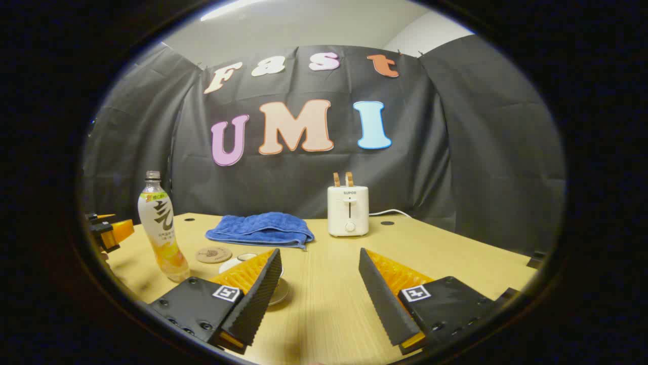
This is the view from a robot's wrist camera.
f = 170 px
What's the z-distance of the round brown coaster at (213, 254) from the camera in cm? 29 cm
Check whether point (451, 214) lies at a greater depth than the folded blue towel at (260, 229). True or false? true
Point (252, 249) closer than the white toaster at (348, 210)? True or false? true
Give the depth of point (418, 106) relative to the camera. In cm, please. 70 cm
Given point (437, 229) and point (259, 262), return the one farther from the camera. point (437, 229)
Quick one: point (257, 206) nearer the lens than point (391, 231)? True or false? false
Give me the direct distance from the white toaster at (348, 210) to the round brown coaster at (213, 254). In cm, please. 40 cm
